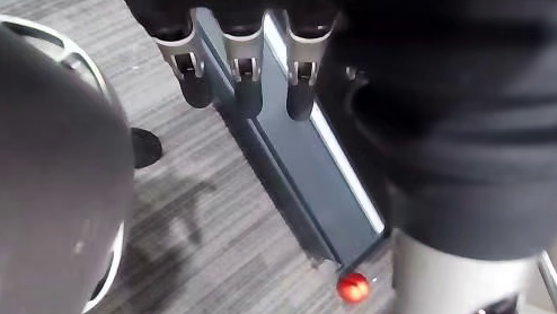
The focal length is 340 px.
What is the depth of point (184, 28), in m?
0.113
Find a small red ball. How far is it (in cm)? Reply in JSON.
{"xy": [353, 287], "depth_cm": 67.3}
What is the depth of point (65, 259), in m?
0.107
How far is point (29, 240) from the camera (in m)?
0.093
